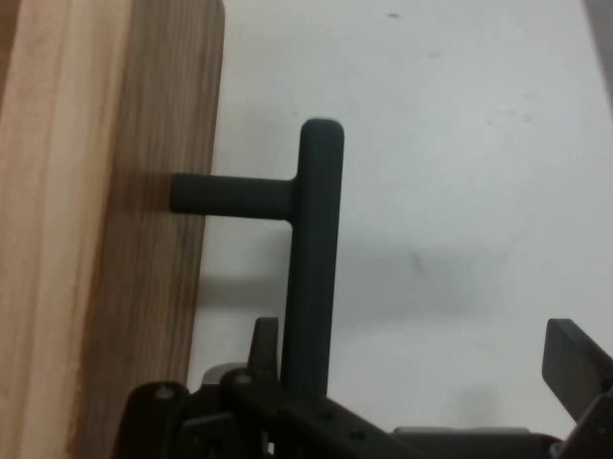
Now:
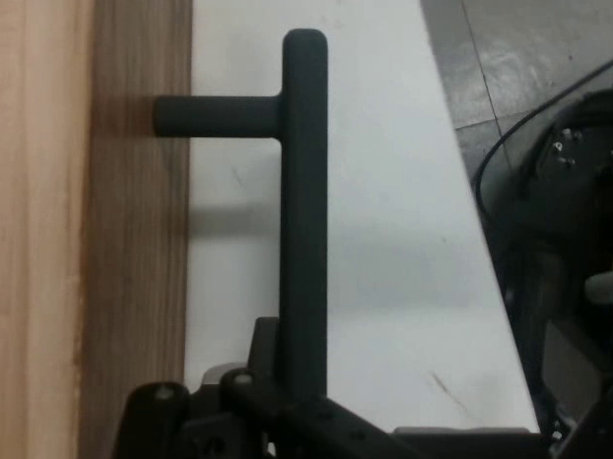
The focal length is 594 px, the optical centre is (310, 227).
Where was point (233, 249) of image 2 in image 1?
[411, 330]
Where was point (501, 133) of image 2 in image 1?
hidden
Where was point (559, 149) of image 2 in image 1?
out of view
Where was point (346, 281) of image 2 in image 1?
[535, 375]
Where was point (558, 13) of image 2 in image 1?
out of view
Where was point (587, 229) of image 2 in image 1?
out of view
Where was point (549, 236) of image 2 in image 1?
out of view
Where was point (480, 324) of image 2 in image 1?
out of view
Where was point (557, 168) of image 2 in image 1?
out of view
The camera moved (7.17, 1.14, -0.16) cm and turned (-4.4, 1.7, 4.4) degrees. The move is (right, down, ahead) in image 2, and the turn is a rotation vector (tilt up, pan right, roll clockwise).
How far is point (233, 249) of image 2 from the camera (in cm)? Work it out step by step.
Match in image 1: (411, 330)
Lens distortion: small
Corrected for the turn = (411, 330) rotated by (4.4, -1.7, -4.4) degrees = (398, 276)
Shift in x = 398 - 233 = 165 px
Pixels from centre = 398 - 310 = 88 px
Depth = (focal length * move right - pixels from centre * move ahead) / shift = (594 * 7.17 - 88 * (-0.16)) / 165 = (4258.98 - (-14.08)) / 165 = 4273.06 / 165 = 25.9 cm
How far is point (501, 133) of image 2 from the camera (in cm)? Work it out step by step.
Match in image 1: hidden, so can't triangulate
Estimated depth ≈ 79.5 cm
